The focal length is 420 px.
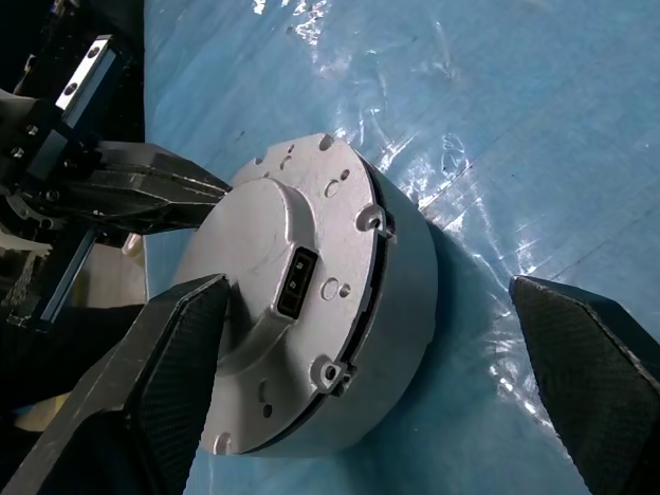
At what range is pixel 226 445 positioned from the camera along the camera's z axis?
0.097m

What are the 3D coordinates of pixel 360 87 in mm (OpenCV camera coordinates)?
(14, -72, 188)

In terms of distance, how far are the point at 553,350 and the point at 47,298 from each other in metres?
0.172

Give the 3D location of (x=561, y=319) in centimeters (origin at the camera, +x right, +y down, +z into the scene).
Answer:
(4.4, 1.4, 7.9)

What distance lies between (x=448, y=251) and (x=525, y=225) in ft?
0.075

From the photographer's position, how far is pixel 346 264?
0.312 ft

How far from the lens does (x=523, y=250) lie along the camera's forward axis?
116 millimetres

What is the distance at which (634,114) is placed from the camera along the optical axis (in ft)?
0.356

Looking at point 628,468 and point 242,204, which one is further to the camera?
point 242,204

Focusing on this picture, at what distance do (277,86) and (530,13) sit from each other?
139 millimetres

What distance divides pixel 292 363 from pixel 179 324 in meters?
0.033

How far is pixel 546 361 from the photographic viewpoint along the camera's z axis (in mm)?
84

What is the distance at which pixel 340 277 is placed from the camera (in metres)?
0.095

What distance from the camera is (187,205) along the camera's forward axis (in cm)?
12.9

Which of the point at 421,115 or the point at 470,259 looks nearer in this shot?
the point at 470,259

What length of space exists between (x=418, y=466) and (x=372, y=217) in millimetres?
67

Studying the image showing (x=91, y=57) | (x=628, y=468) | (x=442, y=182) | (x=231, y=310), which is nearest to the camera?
(x=628, y=468)

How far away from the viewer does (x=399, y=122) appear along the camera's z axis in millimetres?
164

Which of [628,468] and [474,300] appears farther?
[474,300]

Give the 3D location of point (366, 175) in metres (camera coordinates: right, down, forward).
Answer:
(0.009, -0.018, 0.102)

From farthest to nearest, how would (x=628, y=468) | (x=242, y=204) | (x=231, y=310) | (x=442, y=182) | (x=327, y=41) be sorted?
(x=327, y=41)
(x=442, y=182)
(x=242, y=204)
(x=231, y=310)
(x=628, y=468)

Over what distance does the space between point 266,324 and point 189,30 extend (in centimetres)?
38.5

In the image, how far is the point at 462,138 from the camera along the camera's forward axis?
0.141 meters
